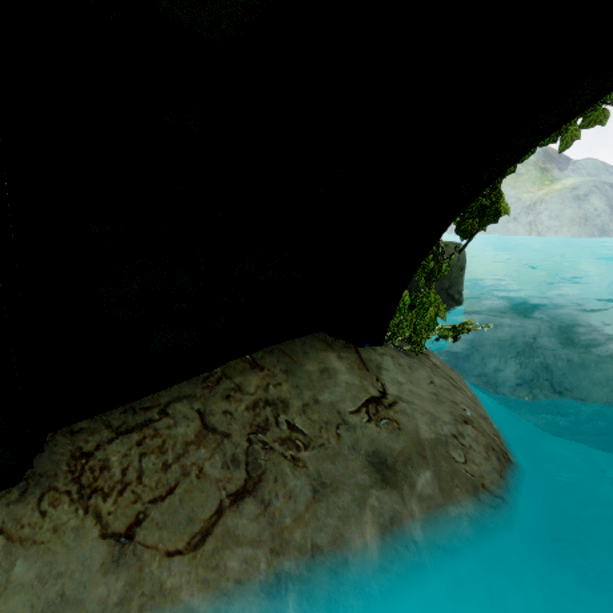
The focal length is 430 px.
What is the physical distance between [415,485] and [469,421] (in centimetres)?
105

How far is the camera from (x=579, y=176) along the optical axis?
1611 inches

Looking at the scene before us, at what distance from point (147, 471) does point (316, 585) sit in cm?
141

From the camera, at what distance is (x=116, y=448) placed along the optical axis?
3128 millimetres

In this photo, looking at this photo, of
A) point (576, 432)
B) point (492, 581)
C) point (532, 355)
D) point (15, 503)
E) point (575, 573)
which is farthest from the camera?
point (532, 355)

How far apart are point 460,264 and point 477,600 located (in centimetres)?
788

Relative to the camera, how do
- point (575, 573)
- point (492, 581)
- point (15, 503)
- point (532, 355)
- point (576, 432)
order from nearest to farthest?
point (15, 503) → point (492, 581) → point (575, 573) → point (576, 432) → point (532, 355)

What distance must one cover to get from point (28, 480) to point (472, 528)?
3265 millimetres

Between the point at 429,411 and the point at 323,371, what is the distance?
1085 mm

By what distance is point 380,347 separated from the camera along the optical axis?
461 cm

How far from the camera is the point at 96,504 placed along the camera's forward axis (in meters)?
2.83

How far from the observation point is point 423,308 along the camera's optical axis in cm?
452

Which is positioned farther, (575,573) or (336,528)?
(575,573)

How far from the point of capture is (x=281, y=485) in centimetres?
316

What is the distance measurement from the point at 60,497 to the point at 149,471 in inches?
22.4

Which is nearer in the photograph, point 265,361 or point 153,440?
point 153,440

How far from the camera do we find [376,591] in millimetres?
2812

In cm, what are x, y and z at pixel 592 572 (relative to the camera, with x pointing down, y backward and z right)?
(213, -332, 227)

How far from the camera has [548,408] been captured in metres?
9.75

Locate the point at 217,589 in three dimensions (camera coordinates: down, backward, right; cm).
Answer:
(179, -262, -56)

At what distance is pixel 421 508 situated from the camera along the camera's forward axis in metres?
3.30

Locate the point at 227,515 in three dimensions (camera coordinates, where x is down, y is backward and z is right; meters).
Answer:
(1.48, -2.95, -0.56)

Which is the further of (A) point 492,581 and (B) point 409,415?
(B) point 409,415
